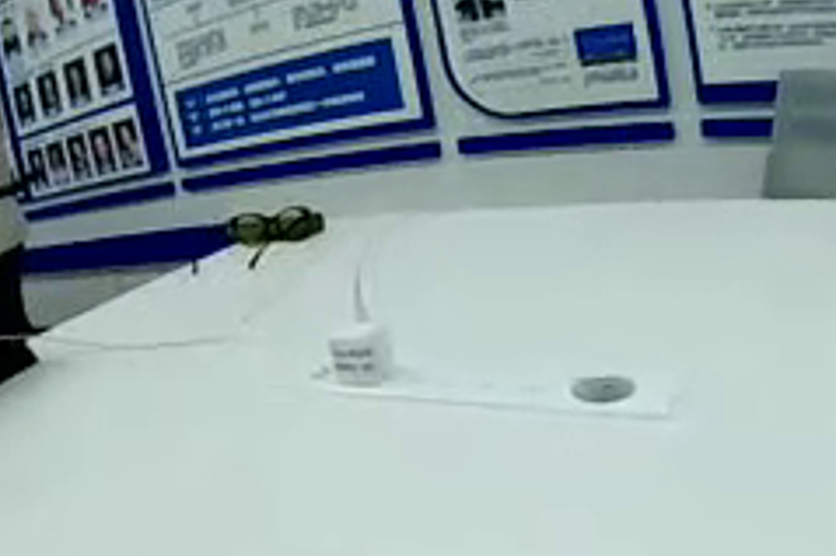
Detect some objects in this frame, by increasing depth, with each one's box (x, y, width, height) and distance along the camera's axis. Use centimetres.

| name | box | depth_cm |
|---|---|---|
| white power adapter | [329, 318, 66, 70] | 50.6 |
| black sunglasses | [224, 206, 101, 63] | 112.1 |

